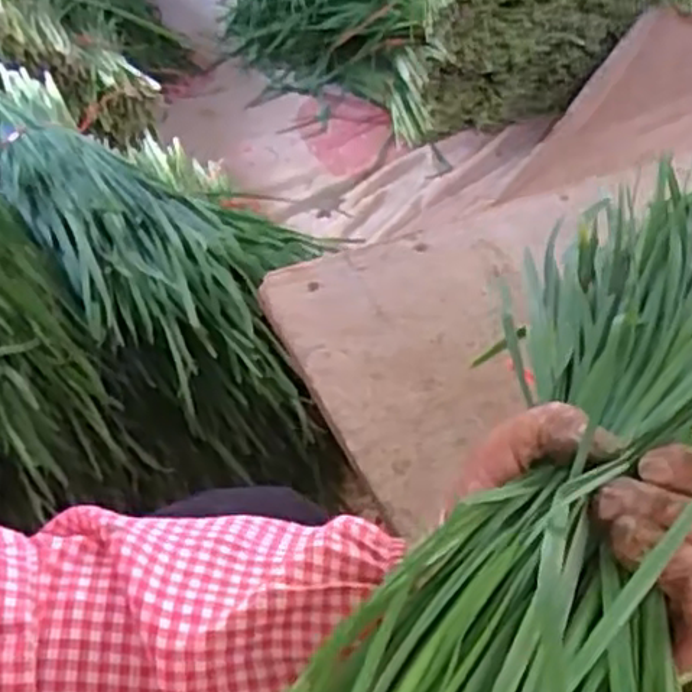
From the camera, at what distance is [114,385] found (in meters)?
0.770

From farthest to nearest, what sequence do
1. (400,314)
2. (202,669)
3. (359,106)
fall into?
1. (359,106)
2. (400,314)
3. (202,669)

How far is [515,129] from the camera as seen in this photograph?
131.2cm

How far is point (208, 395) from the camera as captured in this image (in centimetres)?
79.9

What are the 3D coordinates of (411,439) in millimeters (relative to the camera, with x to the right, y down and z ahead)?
(37, 51, 506)

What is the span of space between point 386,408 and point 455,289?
0.106 meters

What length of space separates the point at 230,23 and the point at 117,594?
135.3 centimetres

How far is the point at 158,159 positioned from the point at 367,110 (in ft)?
1.324

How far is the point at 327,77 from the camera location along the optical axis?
1.368 metres

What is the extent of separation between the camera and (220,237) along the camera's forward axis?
2.814ft

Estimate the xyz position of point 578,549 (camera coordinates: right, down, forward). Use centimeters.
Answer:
(7.5, 6.5, 28.9)

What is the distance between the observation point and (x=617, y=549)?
28.4cm

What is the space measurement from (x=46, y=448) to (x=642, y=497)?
513mm

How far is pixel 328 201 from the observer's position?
1211 mm

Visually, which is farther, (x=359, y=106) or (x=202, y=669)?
(x=359, y=106)

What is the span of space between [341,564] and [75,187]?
2.096ft

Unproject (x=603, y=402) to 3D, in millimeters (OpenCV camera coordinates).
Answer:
(95, 21, 330)

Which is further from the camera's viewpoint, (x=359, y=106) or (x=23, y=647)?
(x=359, y=106)

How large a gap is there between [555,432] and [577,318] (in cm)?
7.4

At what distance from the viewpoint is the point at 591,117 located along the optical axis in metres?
1.299

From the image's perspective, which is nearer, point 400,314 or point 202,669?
point 202,669

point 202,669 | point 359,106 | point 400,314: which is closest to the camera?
point 202,669

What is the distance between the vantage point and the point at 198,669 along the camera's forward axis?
0.995 feet
